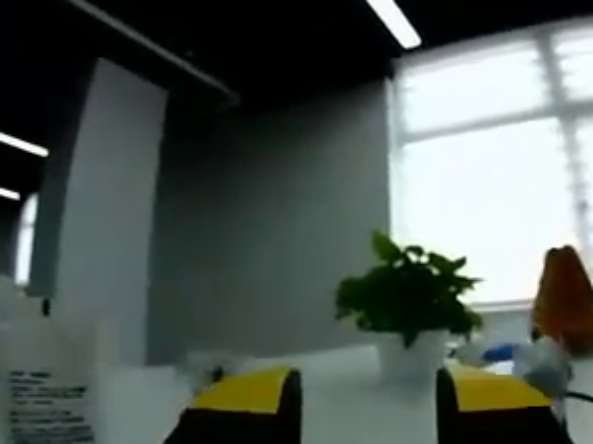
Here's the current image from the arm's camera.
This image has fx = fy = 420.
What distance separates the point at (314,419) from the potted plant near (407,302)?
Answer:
1.3 feet
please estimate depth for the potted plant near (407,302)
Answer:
3.1 feet
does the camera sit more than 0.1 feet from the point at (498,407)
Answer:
Yep
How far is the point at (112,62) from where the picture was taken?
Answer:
9.2 feet
